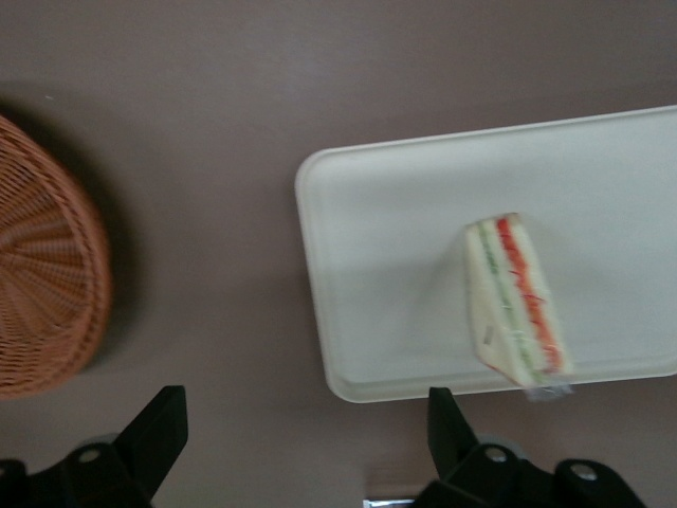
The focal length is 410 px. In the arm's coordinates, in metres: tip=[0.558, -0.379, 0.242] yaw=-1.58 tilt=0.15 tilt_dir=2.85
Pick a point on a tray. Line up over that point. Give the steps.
Tray: pixel (391, 212)
Where the gripper would land: (337, 237)
Offset right in the image ≈ 0.051 m
Offset up in the image ≈ 0.024 m
Image right, in the arm's axes = (cos(yaw), sin(yaw)) = (cos(-1.58), sin(-1.58)) = (-0.009, -1.000)
Image up, in the arm's axes = (-sin(yaw), cos(yaw)) = (1.000, -0.009)
Move = offset right × image right + offset up × image up = 0.051 × (-0.009, -1.000) + 0.024 × (1.000, -0.009) = (0.024, -0.051) m
New position = tip + move = (0.558, -0.379) + (0.024, -0.051) = (0.582, -0.430) m
Distance to move = √(0.024² + (-0.051)²) = 0.056 m
Lined up before moving (within 0.02 m)? 0.056 ≥ 0.02, so no
